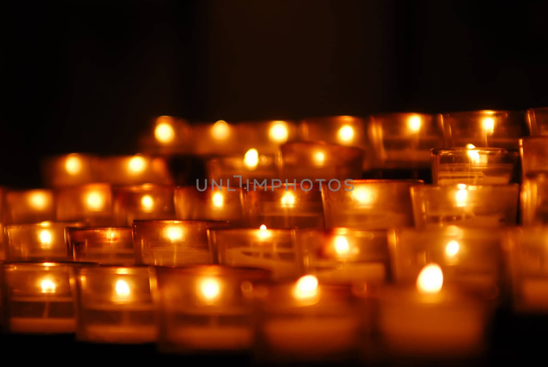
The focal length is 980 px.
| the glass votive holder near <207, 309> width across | 5.6 cm |
